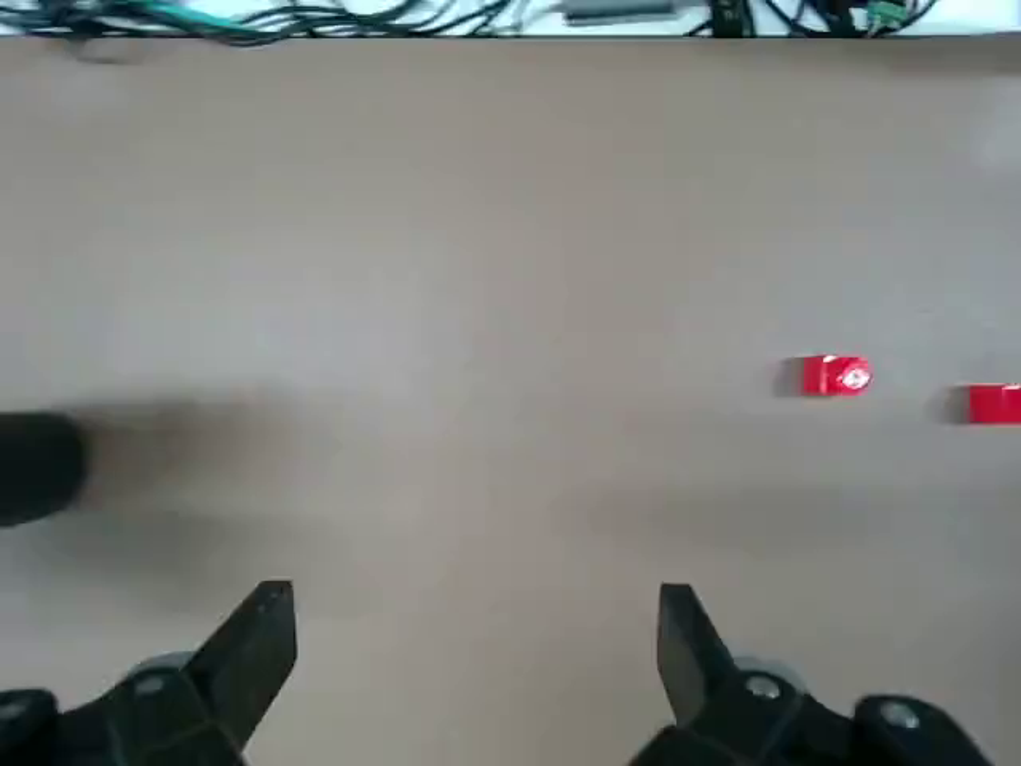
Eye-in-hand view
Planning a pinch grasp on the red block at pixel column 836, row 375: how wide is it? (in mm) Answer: about 32mm
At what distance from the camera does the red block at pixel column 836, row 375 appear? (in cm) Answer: about 49.3cm
